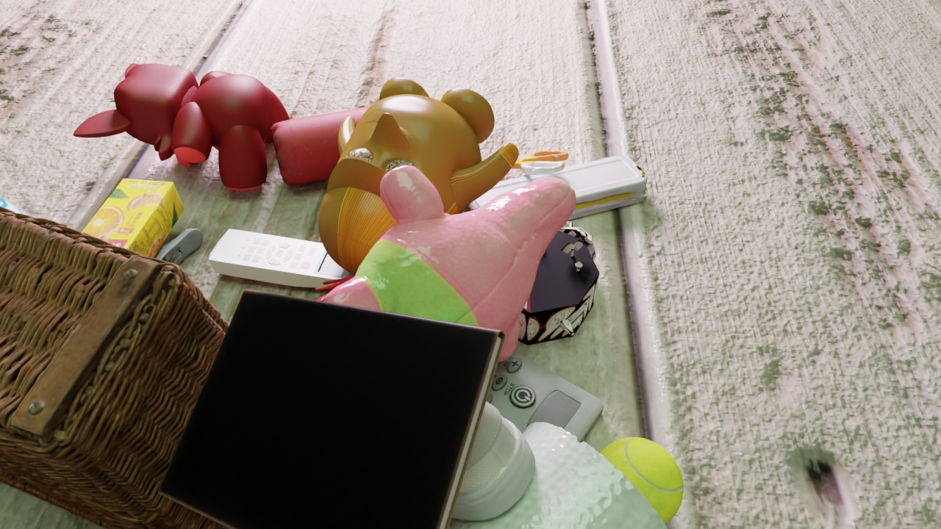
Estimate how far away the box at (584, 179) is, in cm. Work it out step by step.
Edge pixels: (472, 209), (643, 172)
Real span ≈ 19.3 cm
Span in pixels = √((643 - 472)² + (209 - 172)²) = 175 px
Focal length ≈ 670 px
Depth = focal length × real span / span in pixels = 670 × 19.3 / 175 = 73.9 cm
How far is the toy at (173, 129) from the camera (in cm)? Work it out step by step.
Edge pixels: (86, 120), (265, 181)
Real span ≈ 22.0 cm
Span in pixels = √((265 - 86)² + (181 - 120)²) = 189 px
Depth = focal length × real span / span in pixels = 670 × 22.0 / 189 = 78.0 cm
